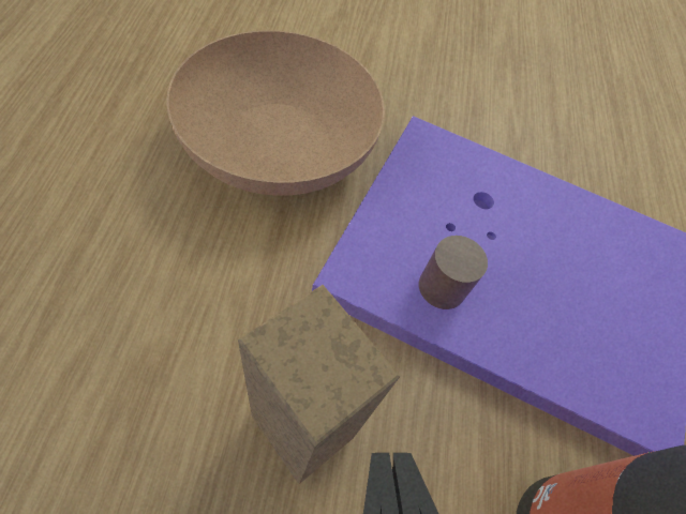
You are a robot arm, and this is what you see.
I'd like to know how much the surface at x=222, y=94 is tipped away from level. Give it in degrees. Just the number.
36
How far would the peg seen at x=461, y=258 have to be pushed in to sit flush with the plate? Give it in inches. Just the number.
1.3
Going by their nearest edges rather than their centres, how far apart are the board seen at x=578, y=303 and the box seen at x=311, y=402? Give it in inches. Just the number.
1.6
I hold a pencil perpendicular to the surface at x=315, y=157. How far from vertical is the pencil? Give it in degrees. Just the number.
0
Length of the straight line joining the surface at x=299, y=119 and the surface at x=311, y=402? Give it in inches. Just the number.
9.3
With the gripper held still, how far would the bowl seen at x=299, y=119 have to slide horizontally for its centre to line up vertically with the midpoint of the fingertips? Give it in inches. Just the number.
8.5
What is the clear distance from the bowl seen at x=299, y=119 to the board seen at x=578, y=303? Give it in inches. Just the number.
0.6
